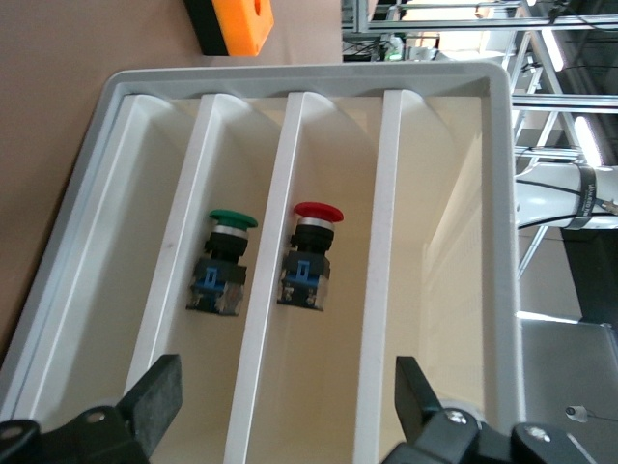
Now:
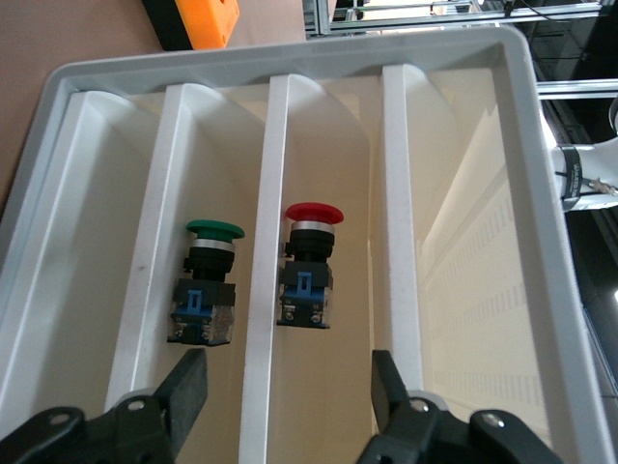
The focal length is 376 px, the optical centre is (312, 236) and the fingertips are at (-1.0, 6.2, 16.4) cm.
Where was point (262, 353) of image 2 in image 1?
[259, 326]
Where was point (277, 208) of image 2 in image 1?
[283, 206]
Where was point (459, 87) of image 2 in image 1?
[454, 111]
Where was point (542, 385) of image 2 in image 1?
[484, 372]
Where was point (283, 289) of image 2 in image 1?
[285, 274]
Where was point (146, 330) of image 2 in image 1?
[170, 296]
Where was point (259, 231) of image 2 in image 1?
[266, 224]
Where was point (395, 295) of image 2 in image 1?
[370, 284]
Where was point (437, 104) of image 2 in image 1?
[434, 125]
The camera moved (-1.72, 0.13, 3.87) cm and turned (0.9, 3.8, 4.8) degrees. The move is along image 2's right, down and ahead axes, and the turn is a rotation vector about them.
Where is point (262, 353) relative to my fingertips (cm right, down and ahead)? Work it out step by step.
Same point in image 1: (259, 326)
Lens distortion: small
Without the rotation = (259, 326) rotated by (-0.9, -3.8, -4.8) degrees = (241, 339)
Shift in x = 241 − 262 = -21 px
Pixels from centre = 241 − 312 = -71 px
Depth = (focal length × move right − pixels from centre × move ahead) ÷ shift = (376 × (-1.72) − (-71) × 3.87) ÷ (-21) = (-646.72 − (-274.77)) ÷ (-21) = -371.95 ÷ (-21) = 17.7 cm
Right of the camera = (x − centre x) × depth ÷ focal length = (262 − 312) × 17.7 ÷ 376 = -2.4 cm
Down from the camera = (y − centre y) × depth ÷ focal length = (353 − 236) × 17.7 ÷ 376 = 5.5 cm
Offset = (right, down, depth) − fingertips = (-2.4, 5.5, 17.7) − (-1.0, 6.2, 16.4) = (-1.4, -0.7, 1.3) cm
If I closed now, would that point be between the fingertips? maybe
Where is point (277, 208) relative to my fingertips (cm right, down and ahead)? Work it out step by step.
Same point in image 1: (283, 206)
Lens distortion: small
Without the rotation = (283, 206) rotated by (-0.9, -3.8, -4.8) degrees = (256, 215)
Shift in x = 256 − 277 = -21 px
Pixels from centre = 256 − 312 = -56 px
Depth = (focal length × move right − pixels from centre × move ahead) ÷ shift = (376 × (-1.72) − (-56) × 3.87) ÷ (-21) = (-646.72 − (-216.72)) ÷ (-21) = -430 ÷ (-21) = 20.5 cm
Right of the camera = (x − centre x) × depth ÷ focal length = (277 − 312) × 20.5 ÷ 376 = -1.9 cm
Down from the camera = (y − centre y) × depth ÷ focal length = (208 − 236) × 20.5 ÷ 376 = -1.5 cm
Offset = (right, down, depth) − fingertips = (-1.9, -1.5, 20.5) − (-1.0, 6.2, 16.4) = (-0.9, -7.7, 4.1) cm
If I closed now, would that point be between the fingertips? no
